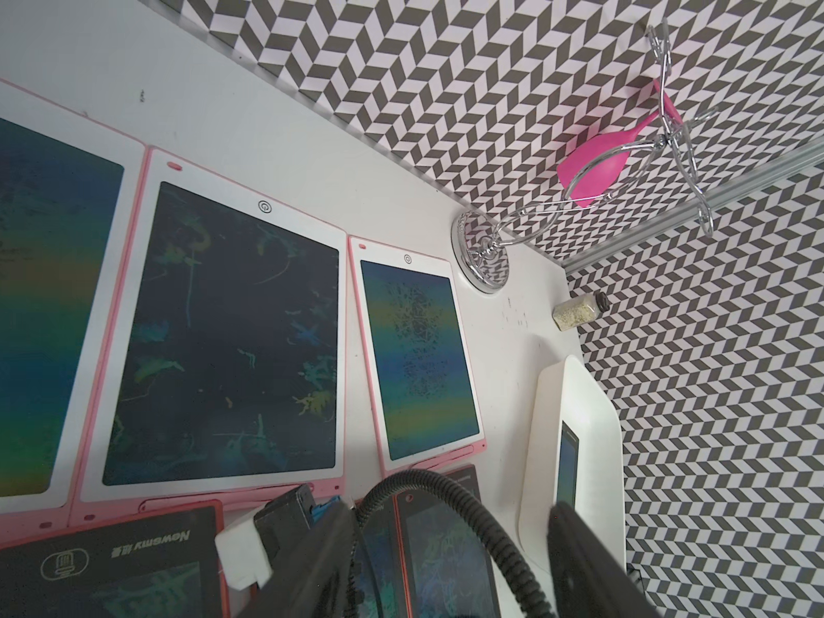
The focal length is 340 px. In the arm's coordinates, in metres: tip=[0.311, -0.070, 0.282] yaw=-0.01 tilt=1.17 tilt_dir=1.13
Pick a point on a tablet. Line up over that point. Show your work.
Tablet: at (424, 402)
Spot straight below the gripper: (186, 533)
Error right in the image ~ 0.233 m
Error up in the image ~ 0.144 m
Image right, in the arm's axes = (cos(yaw), sin(yaw)) = (cos(-0.01), sin(-0.01)) = (1.000, -0.010)
Image up, in the arm's axes = (-sin(yaw), cos(yaw)) = (0.010, 1.000)
Move = error right * image right + error up * image up = 0.233 * (1.000, -0.010) + 0.144 * (0.010, 1.000) = (0.234, 0.142) m
New position = tip + move = (0.311, -0.070) + (0.234, 0.142) = (0.545, 0.072) m
Distance to move = sqrt(0.234**2 + 0.142**2) = 0.274 m
Lined up before the move (within 0.02 m)? 0.274 >= 0.02, so no
